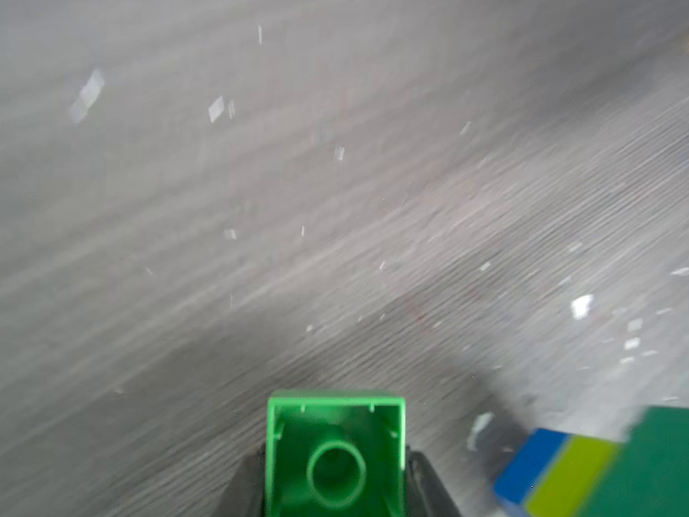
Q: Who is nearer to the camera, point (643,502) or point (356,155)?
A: Point (643,502), by the look of it.
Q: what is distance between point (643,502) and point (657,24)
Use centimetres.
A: ~27.0 cm
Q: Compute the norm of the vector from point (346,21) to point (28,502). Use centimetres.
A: 23.1 cm
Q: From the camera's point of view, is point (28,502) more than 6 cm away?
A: yes
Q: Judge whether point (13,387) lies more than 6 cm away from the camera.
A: yes
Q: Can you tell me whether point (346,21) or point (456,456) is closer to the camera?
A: Should be point (456,456).
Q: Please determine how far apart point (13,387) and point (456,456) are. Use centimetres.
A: ~16.4 cm
